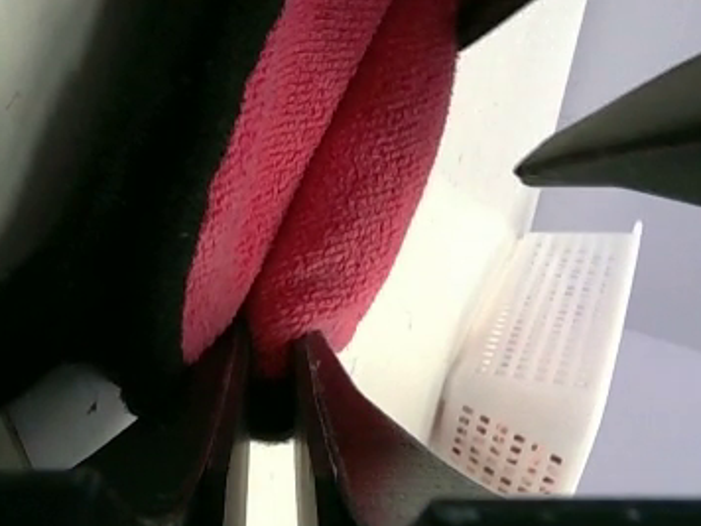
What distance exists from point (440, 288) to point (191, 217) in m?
0.345

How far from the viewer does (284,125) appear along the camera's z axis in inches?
4.58

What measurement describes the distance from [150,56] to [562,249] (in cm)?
66.5

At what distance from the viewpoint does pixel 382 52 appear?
12.8cm

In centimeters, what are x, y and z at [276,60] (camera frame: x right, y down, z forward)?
(-1.0, -2.8, 10.8)

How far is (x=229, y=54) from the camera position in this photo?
4.14 inches

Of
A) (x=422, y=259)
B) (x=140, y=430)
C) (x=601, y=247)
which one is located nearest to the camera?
(x=140, y=430)

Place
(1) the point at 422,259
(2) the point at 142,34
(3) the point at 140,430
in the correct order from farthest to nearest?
(1) the point at 422,259 → (2) the point at 142,34 → (3) the point at 140,430

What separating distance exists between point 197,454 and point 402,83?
0.073 meters

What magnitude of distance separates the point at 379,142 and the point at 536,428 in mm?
455

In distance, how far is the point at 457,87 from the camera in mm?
327

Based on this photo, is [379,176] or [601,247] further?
[601,247]

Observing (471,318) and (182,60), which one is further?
(471,318)

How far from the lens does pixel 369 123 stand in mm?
130

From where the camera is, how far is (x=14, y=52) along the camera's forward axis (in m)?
0.089

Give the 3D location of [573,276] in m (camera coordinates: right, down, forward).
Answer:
(0.191, 0.012, 0.688)

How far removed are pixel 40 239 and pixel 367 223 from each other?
0.055 m

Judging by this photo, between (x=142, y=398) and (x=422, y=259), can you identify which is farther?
(x=422, y=259)

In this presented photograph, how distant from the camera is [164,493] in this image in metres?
0.073

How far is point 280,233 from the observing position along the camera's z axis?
0.131 metres

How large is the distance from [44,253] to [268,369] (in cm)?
5.0

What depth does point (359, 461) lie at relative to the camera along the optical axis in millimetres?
86

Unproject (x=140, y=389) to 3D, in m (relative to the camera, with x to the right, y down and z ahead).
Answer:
(-0.031, 0.019, 0.113)
